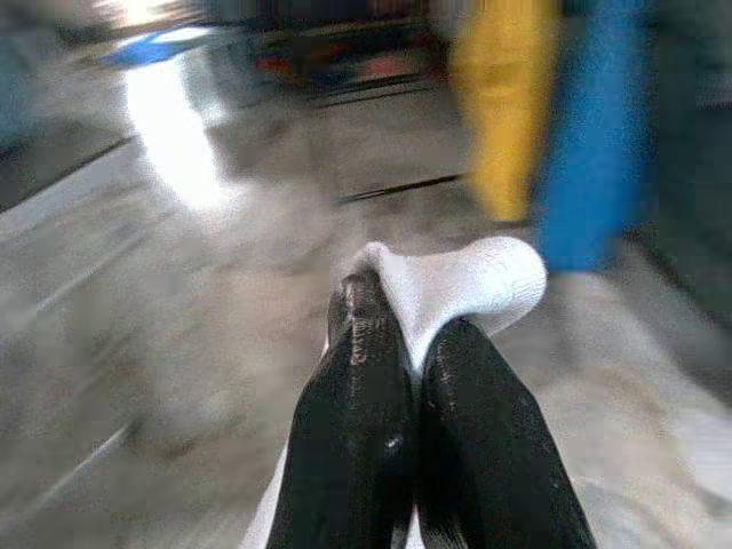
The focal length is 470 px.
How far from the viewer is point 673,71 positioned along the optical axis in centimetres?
86.3

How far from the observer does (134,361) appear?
0.927 metres

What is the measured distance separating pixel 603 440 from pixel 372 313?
879 millimetres

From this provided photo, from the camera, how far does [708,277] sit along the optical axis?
2.793 ft

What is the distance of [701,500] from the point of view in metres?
0.741

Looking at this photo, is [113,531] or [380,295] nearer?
[380,295]

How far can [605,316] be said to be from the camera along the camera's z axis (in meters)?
0.977

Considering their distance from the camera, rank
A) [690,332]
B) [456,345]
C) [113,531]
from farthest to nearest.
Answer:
[690,332], [113,531], [456,345]

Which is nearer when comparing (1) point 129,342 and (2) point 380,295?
(2) point 380,295

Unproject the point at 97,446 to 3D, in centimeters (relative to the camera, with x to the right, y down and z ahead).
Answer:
(-47.5, 30.8, 81.3)

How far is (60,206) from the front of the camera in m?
0.775

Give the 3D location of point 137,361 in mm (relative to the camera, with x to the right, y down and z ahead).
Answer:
(-460, 181, 927)

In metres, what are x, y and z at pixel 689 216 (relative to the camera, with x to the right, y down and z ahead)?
(0.601, -0.103, 0.859)

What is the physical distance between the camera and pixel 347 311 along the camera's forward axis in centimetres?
7.8

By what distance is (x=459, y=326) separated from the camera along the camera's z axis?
7.1 cm

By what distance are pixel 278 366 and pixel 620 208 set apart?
74.8 centimetres

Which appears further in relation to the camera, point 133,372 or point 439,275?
point 133,372

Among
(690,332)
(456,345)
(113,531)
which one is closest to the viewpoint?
(456,345)

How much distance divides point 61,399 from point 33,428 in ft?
0.198

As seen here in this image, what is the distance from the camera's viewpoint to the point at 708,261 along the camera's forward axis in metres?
0.839

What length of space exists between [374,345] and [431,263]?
0.023m

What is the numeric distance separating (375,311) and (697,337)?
1.087 m

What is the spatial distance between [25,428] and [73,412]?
0.079 meters
